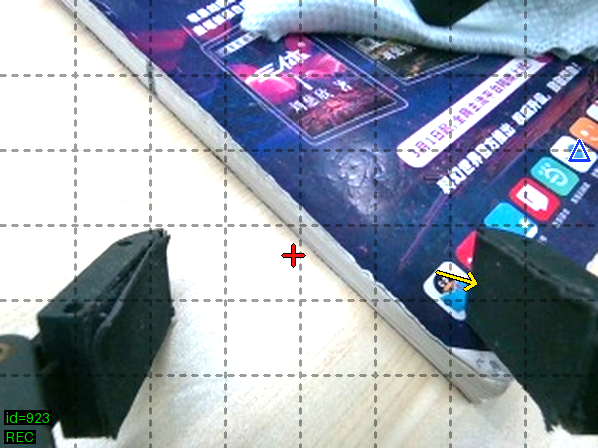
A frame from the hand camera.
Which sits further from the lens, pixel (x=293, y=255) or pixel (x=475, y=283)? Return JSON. {"result": "pixel (x=293, y=255)"}
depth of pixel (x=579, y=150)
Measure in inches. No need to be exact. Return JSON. {"result_in": 6}
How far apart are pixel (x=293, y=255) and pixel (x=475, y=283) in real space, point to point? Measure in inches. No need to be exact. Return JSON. {"result_in": 2}
